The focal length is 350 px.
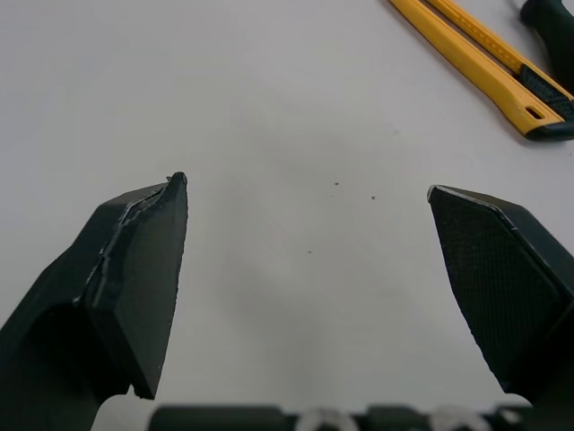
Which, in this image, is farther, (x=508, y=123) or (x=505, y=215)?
(x=508, y=123)

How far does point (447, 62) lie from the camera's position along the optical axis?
220 millimetres

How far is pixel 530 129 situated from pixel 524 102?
0.055 ft

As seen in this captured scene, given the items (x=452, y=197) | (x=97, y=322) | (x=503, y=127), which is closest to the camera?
(x=97, y=322)

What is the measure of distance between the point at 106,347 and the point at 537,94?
0.25m

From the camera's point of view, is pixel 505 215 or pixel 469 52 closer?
pixel 505 215

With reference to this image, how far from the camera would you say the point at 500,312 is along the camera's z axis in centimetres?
6.8

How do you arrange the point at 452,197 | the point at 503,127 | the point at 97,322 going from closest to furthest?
the point at 97,322 → the point at 452,197 → the point at 503,127

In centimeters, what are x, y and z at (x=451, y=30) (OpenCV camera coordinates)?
(10.4, -11.6, 21.9)

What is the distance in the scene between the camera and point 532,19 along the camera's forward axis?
9.63 inches

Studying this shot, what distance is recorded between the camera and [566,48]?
0.23 meters

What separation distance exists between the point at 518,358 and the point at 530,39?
0.26 m

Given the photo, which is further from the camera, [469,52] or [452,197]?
[469,52]

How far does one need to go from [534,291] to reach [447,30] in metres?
0.21

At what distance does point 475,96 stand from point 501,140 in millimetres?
33

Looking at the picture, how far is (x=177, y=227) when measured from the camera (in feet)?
0.30

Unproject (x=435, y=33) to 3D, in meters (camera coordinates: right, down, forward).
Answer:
(0.095, -0.116, 0.223)

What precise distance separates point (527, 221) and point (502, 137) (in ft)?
0.52

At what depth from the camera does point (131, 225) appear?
0.210 feet

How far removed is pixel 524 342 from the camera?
2.43 inches

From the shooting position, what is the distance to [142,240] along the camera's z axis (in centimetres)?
6.5

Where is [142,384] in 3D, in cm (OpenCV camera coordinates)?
(-2.7, 3.2, 6.5)

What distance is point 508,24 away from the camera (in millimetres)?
240
